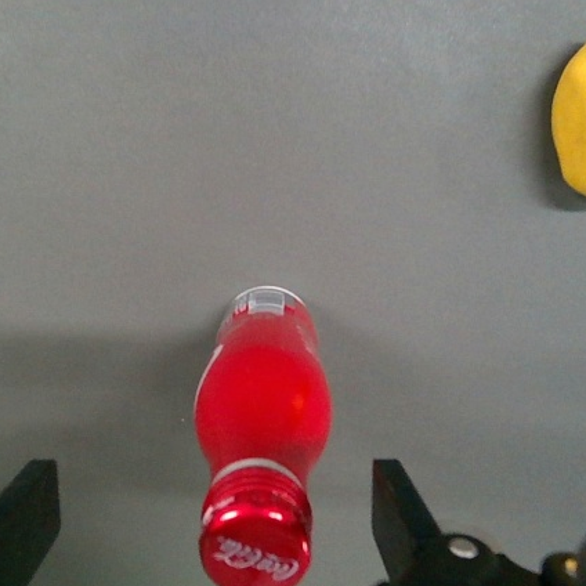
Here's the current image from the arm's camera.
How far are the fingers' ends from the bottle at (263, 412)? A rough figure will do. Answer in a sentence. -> The distance from the fingertips to the bottle at (263, 412) is 0.02 meters.
